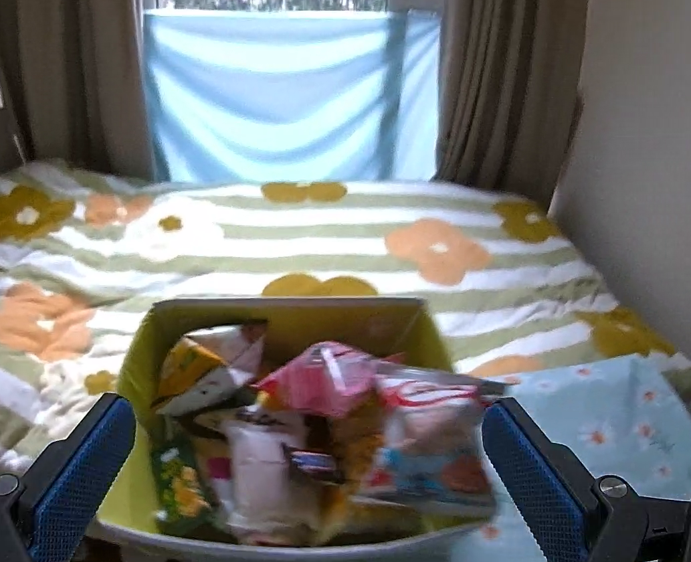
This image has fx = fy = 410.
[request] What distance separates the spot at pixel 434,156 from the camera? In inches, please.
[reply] The camera is 53.5 inches from the spot at pixel 434,156.
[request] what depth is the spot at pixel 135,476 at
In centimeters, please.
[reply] 26.9 centimeters.
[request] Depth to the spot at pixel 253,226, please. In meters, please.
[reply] Estimated at 1.012 meters.
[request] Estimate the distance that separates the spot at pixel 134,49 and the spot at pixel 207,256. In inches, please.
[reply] Around 28.2 inches, point to point.
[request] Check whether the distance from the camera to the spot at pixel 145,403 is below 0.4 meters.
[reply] Yes.
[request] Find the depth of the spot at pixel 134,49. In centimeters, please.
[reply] Its depth is about 97.9 centimeters.
